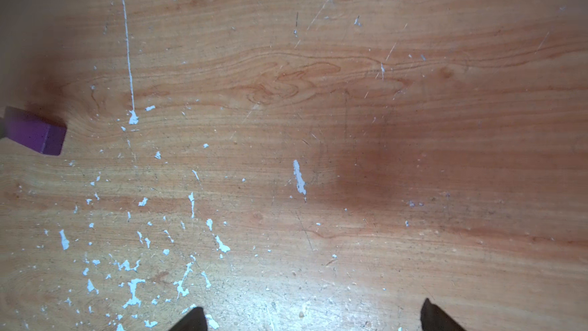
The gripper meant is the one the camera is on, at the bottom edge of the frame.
You point straight at the purple block at (48, 136) after moving 27cm to the left and 3cm up.
Ignoring sideways offset, the purple block at (48, 136) is ahead of the fingertips along the approach axis by 16cm.
